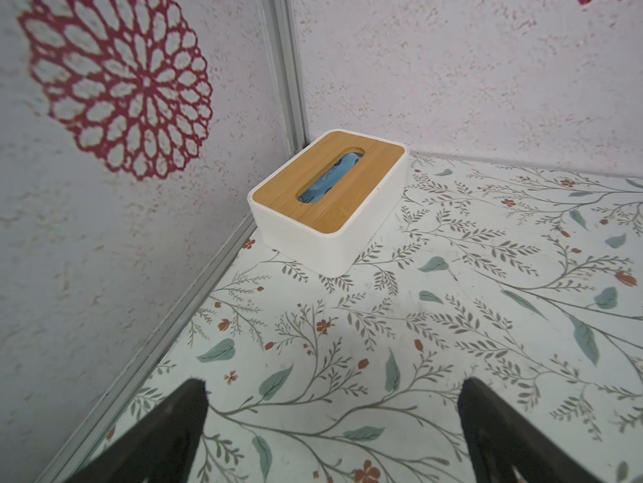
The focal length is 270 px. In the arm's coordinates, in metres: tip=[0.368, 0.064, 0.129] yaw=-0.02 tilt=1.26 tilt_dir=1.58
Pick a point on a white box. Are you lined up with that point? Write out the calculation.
White box: at (328, 195)
Where the gripper would land, going straight down: (358, 458)
Error right in the picture ≈ -0.019 m
Error up in the picture ≈ 0.195 m
Picture right, in the arm's axes = (cos(yaw), sin(yaw)) = (cos(-0.02), sin(-0.02)) = (1.000, -0.020)
Picture up, in the arm's axes = (-sin(yaw), cos(yaw)) = (0.020, 1.000)
Move = error right × picture right + error up × picture up = -0.019 × (1.000, -0.020) + 0.195 × (0.020, 1.000) = (-0.015, 0.195) m
New position = tip + move = (0.368, 0.064) + (-0.015, 0.195) = (0.353, 0.259) m
Distance to move = √((-0.015)² + 0.195²) = 0.196 m
Lined up (within 0.02 m)? 0.196 ≥ 0.02, so no
